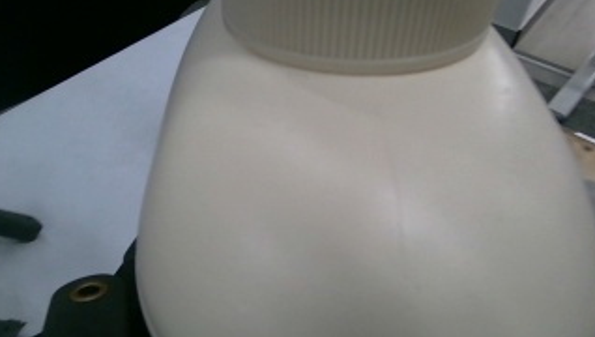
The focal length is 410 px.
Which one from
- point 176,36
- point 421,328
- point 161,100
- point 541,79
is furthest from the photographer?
point 541,79

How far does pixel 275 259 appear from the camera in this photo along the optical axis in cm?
5.8

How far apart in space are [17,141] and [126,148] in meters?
0.116

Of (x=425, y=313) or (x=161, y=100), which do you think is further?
(x=161, y=100)

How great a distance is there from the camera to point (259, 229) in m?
0.060

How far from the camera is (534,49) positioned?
1601mm

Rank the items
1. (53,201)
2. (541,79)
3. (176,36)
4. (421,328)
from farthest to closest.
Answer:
(541,79) > (176,36) > (53,201) > (421,328)

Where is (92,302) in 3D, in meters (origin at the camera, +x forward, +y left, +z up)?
(0.074, 0.039, -0.025)

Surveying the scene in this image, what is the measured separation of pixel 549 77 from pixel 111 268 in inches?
63.24

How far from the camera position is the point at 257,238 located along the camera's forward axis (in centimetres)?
6.0

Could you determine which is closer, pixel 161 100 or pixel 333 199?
pixel 333 199

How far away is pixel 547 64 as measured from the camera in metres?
1.533

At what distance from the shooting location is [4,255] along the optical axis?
1.036 feet

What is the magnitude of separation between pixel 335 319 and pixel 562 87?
165.1cm

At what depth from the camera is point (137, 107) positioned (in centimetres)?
43.1

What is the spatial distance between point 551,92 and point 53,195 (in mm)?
1543

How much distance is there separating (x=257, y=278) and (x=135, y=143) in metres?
0.374

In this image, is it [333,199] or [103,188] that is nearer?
[333,199]

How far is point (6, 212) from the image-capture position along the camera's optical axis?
0.991 feet

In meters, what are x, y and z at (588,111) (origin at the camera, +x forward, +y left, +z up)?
(1.365, -0.950, 0.185)

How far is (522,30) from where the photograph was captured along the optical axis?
1682 mm

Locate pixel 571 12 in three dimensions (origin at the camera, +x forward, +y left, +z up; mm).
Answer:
(1767, -1147, 653)
